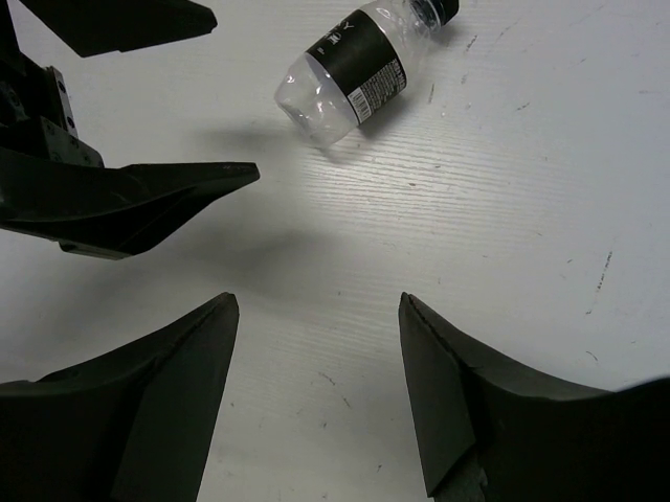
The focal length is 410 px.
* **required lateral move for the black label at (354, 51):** Right
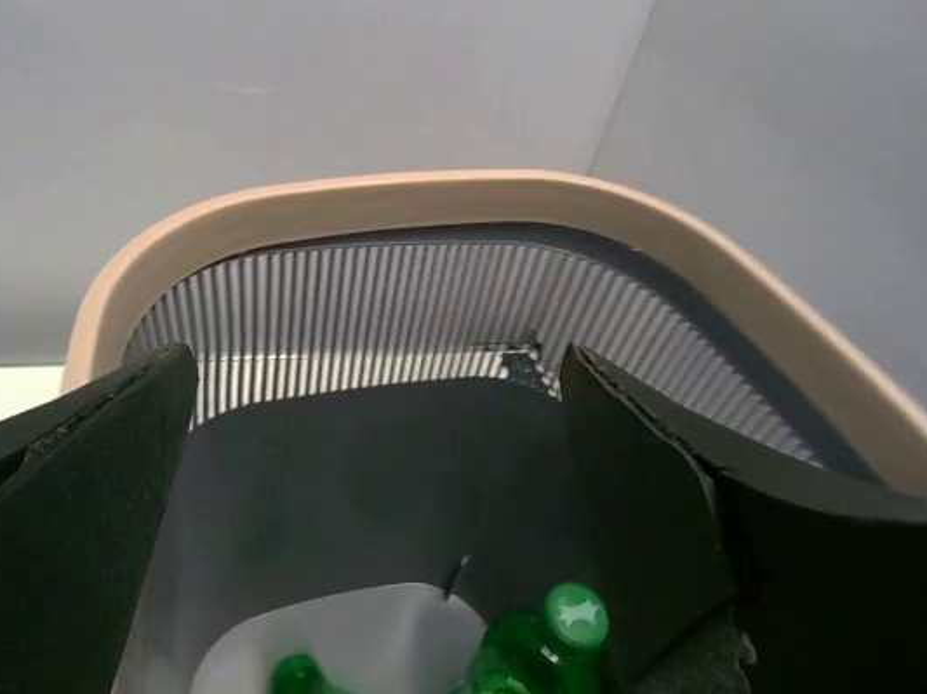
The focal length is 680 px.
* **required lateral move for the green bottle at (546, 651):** Right
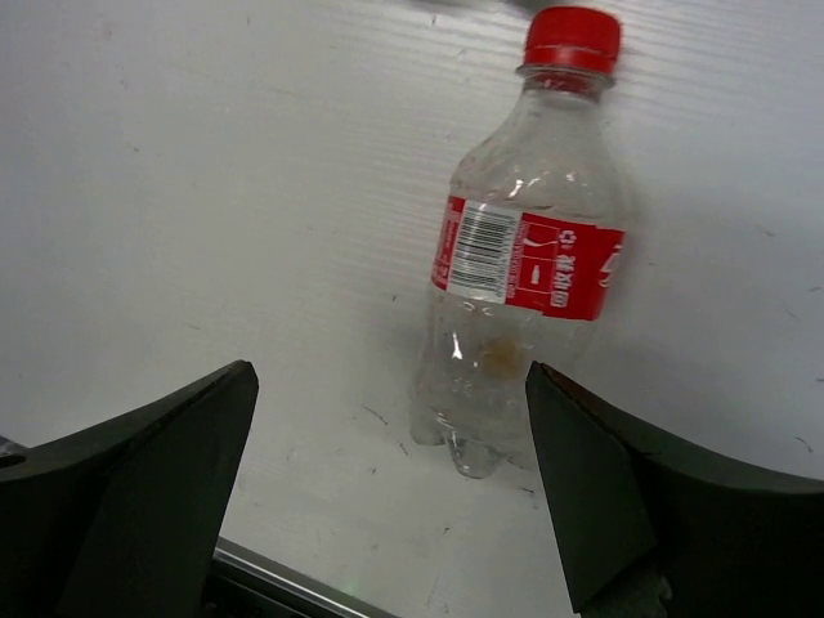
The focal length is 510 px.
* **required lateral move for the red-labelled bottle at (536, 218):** Right
